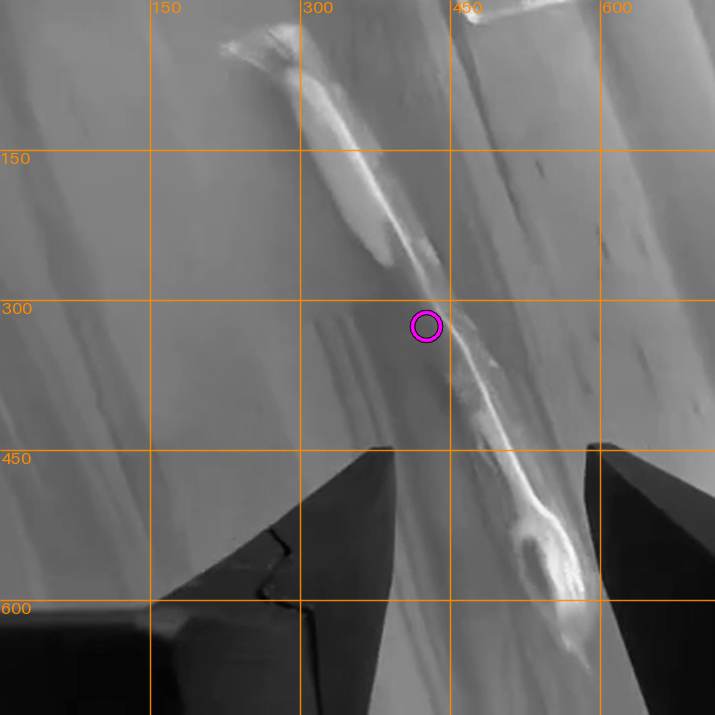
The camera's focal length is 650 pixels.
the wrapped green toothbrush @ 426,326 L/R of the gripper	left
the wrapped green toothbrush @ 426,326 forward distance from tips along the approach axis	9 centimetres
